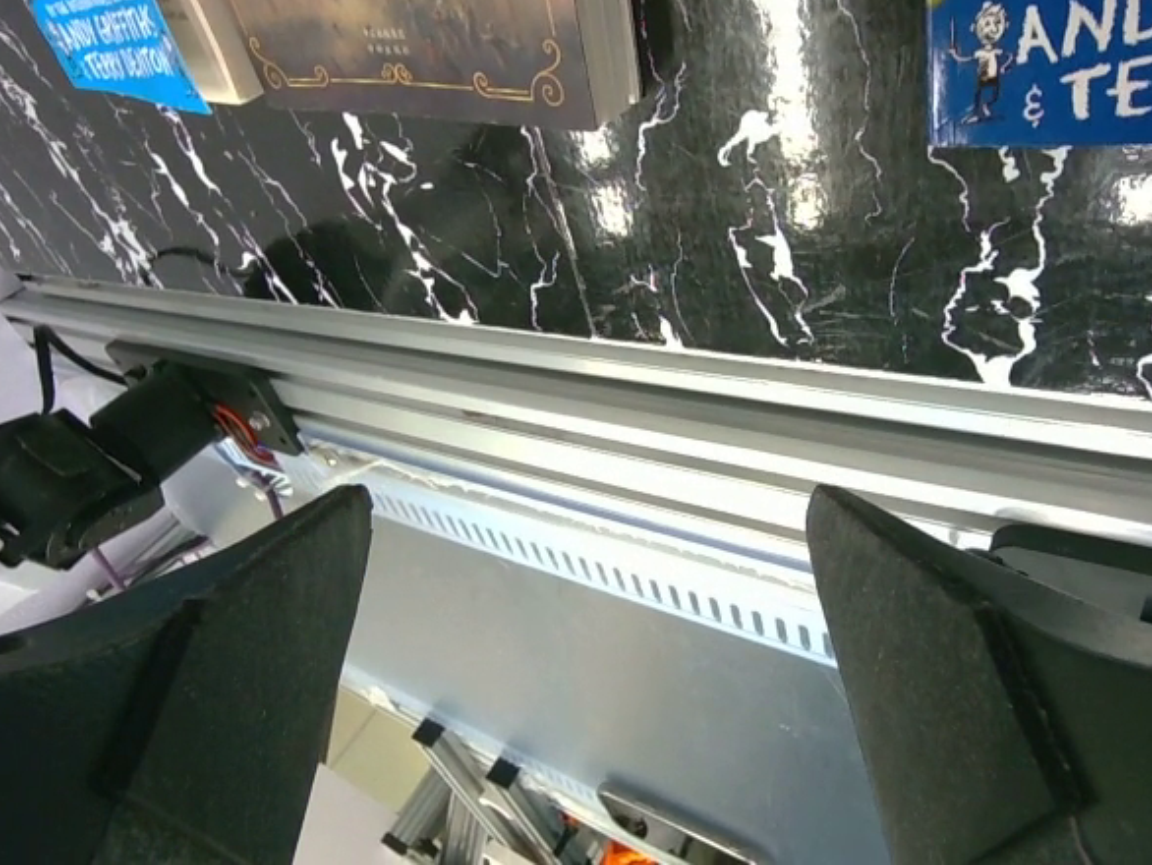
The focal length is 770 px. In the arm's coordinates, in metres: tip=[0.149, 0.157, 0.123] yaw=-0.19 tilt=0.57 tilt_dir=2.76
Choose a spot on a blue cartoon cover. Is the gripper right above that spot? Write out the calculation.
Blue cartoon cover: at (1070, 28)
Spot straight below the gripper: (805, 227)
Gap right in the image ≈ 0.047 m
Gap up in the image ≈ 0.069 m
Image right, in the arm's axes = (cos(yaw), sin(yaw)) = (cos(-0.19), sin(-0.19)) = (0.982, -0.189)
Image up, in the arm's axes = (-sin(yaw), cos(yaw)) = (0.189, 0.982)
Move = gap right × image right + gap up × image up = 0.047 × (0.982, -0.189) + 0.069 × (0.189, 0.982) = (0.059, 0.059) m
New position = tip + move = (0.149, 0.157) + (0.059, 0.059) = (0.208, 0.216) m
Length of the move = √(0.059² + 0.059²) = 0.083 m
Lined up (within 0.02 m)? 0.083 ≥ 0.02, so no
